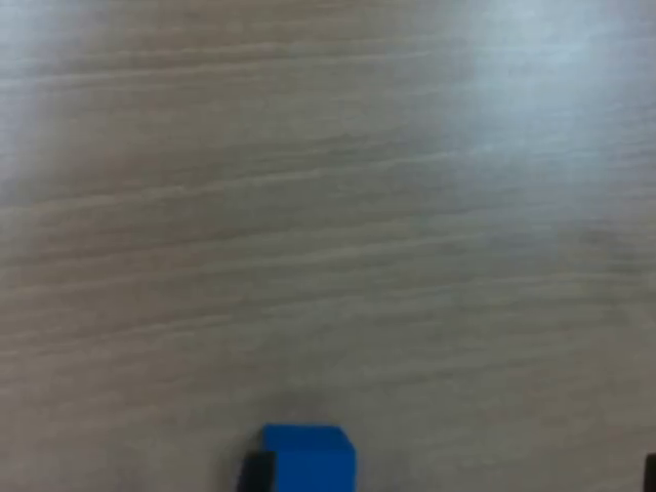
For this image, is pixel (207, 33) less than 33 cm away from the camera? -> Yes.
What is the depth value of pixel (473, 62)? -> 21.3 cm.
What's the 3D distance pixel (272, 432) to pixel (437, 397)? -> 5.7 cm.
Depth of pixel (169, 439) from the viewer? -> 19.6 cm.
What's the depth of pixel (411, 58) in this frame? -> 21.0 cm.
